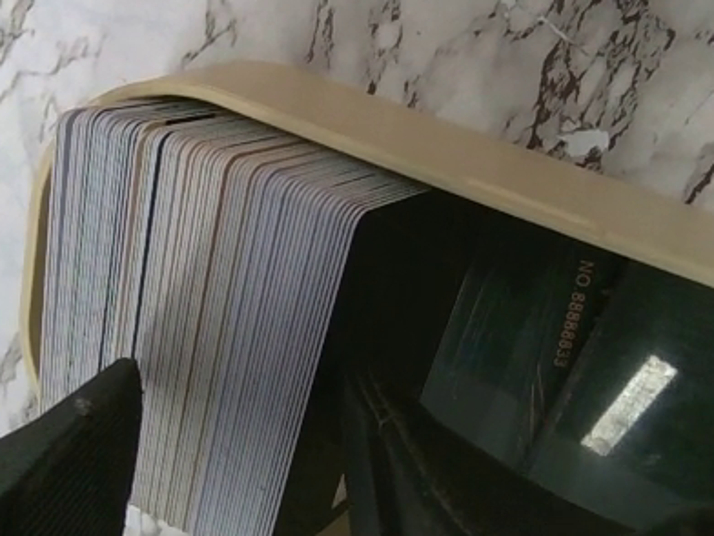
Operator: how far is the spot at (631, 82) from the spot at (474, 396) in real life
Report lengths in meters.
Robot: 0.07
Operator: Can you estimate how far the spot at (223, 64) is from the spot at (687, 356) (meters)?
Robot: 0.11
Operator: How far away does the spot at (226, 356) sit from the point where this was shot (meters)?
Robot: 0.14
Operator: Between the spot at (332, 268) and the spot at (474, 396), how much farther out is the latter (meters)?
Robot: 0.05
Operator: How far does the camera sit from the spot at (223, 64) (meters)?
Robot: 0.17
